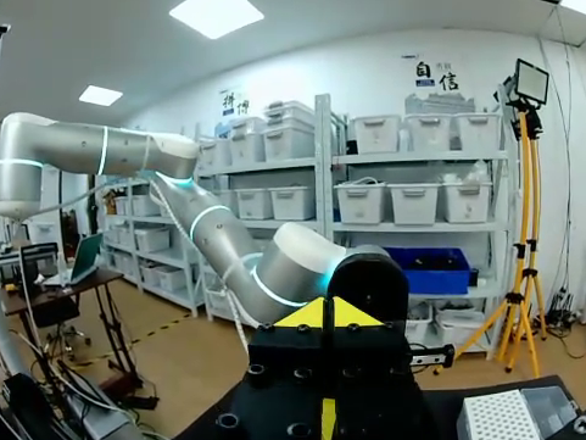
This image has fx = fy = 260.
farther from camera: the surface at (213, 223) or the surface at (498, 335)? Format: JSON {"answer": "surface at (498, 335)"}
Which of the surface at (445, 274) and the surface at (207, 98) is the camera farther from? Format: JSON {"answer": "surface at (207, 98)"}
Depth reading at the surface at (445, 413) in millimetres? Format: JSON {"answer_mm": 295}
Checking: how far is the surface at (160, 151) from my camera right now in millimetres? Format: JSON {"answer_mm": 489}
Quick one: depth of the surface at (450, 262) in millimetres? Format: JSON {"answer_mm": 1540}
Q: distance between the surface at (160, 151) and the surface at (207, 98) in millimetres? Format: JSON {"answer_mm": 2666}
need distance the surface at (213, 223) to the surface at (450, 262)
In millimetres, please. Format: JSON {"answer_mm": 1672}
